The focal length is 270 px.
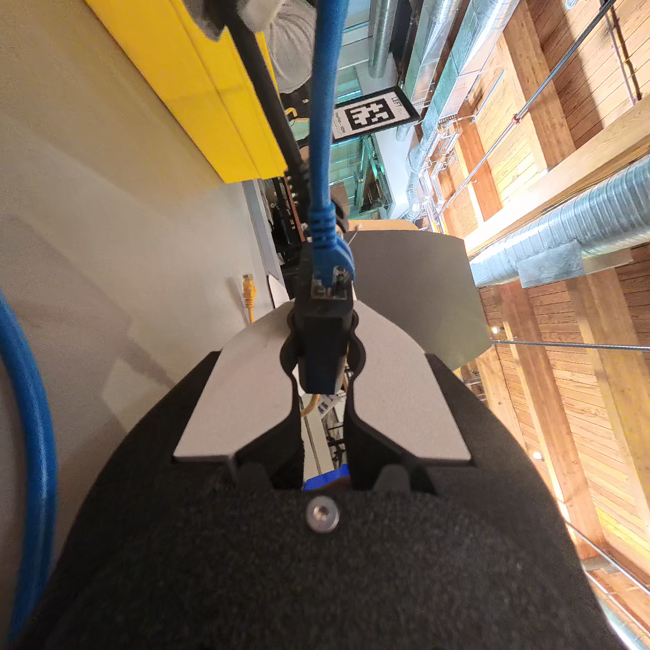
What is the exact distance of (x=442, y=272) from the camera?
0.593 metres

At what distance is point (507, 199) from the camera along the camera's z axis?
379.5 centimetres

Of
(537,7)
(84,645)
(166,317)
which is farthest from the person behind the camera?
(537,7)

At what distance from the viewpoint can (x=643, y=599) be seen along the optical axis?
3.185 meters

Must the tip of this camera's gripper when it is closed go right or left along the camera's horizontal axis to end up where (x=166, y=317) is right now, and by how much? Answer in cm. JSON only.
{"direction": "left", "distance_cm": 9.7}

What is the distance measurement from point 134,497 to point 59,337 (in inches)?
3.21

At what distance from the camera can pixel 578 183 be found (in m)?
2.214

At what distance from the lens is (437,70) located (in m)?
3.954

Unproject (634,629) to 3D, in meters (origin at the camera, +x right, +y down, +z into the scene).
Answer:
(3.095, 3.048, 2.729)

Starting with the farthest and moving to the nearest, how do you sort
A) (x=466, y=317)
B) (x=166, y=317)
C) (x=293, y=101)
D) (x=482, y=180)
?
1. (x=482, y=180)
2. (x=293, y=101)
3. (x=466, y=317)
4. (x=166, y=317)

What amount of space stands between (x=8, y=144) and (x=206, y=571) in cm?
15.7

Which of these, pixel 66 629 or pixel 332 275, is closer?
pixel 66 629

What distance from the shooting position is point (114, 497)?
5.5cm

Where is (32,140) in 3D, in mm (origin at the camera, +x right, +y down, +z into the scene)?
(-120, -76, 112)

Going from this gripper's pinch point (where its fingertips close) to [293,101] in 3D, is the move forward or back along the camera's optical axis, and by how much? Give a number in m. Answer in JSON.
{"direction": "forward", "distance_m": 1.008}

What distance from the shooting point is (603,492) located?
139.06 inches

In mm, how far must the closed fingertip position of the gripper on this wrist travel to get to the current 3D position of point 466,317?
569

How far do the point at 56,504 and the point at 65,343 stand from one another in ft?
0.177

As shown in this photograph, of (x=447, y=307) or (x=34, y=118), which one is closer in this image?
(x=34, y=118)

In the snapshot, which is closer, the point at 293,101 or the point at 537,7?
the point at 293,101

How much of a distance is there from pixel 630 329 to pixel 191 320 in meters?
3.847

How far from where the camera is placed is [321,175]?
74 millimetres

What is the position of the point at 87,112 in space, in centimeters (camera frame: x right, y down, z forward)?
(-12.9, -11.5, 14.8)

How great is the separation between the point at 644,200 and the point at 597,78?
68.98 inches

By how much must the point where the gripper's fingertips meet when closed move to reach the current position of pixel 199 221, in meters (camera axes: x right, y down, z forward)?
(-0.118, -0.088, 0.115)

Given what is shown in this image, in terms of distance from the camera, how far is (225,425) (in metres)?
0.069

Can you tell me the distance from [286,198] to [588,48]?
2902 millimetres
